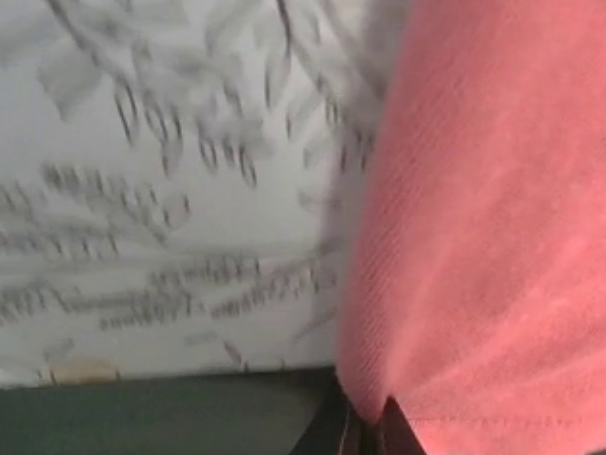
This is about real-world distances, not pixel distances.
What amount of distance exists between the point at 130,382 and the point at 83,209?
0.156 ft

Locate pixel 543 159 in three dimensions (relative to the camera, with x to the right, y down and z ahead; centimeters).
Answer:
(2.9, -0.8, 9.0)

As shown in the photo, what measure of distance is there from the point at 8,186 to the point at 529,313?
7.4 cm

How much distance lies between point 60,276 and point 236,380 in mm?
43

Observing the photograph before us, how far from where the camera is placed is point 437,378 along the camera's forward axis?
12.4 centimetres

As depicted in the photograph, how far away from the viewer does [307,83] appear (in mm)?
80

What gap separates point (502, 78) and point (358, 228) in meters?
0.03

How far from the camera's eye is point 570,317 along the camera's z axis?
116 millimetres

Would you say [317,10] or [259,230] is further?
[259,230]

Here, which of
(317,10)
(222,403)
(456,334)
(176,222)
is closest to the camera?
(317,10)

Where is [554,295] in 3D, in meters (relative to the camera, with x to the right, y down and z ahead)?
(0.038, 0.010, 0.111)

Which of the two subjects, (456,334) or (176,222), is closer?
(176,222)

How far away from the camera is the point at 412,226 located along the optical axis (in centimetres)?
9.4

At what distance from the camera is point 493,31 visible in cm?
7.4

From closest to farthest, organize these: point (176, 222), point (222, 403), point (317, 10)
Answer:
point (317, 10) → point (176, 222) → point (222, 403)

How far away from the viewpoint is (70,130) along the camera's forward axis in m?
0.08

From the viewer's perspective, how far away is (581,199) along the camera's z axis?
0.10m

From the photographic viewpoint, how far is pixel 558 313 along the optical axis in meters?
0.12

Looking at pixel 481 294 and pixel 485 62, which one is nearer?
pixel 485 62

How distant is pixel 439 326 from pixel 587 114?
0.138ft

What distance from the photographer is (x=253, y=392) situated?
0.457 ft

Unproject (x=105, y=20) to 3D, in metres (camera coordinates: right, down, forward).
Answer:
(-0.017, -0.018, 0.071)

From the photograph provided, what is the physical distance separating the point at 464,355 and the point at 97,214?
0.198 feet
